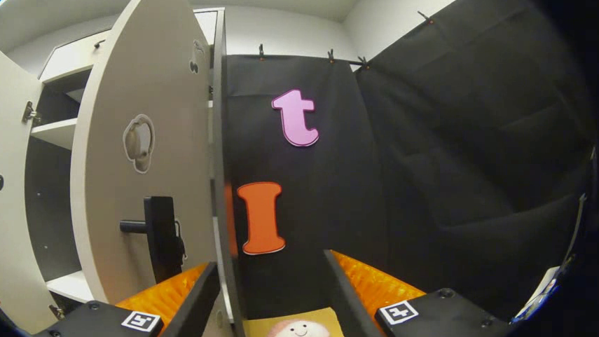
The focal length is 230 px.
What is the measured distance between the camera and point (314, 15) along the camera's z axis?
5.726ft

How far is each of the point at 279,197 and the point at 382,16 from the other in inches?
70.13

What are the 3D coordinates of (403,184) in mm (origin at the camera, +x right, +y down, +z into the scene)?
(442, 77, 872)

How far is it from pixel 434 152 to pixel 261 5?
1986 mm

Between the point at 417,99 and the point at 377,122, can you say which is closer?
the point at 417,99

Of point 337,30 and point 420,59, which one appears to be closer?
point 420,59

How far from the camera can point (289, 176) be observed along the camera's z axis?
0.883 metres

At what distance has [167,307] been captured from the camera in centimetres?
7.4

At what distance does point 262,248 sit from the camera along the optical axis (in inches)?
31.95

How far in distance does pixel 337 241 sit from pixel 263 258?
1.011 feet

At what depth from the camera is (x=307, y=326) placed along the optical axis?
23.08 inches

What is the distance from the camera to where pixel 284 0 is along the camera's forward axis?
59.06 inches

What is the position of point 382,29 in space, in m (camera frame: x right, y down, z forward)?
(0.727, -1.229, 1.378)

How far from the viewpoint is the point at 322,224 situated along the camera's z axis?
2.884 feet

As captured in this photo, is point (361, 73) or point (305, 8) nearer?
point (361, 73)

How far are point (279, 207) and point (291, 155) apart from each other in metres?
0.235

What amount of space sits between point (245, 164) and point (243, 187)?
10.3 centimetres

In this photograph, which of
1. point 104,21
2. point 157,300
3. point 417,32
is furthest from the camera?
point 104,21

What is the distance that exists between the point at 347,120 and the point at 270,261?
0.766m

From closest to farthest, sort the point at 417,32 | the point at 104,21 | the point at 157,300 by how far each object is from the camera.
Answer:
1. the point at 157,300
2. the point at 417,32
3. the point at 104,21

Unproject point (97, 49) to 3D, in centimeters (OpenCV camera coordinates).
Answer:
(-45.9, -32.7, 29.1)

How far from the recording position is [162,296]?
8.3 centimetres

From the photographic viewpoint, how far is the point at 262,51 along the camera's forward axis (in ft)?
3.307
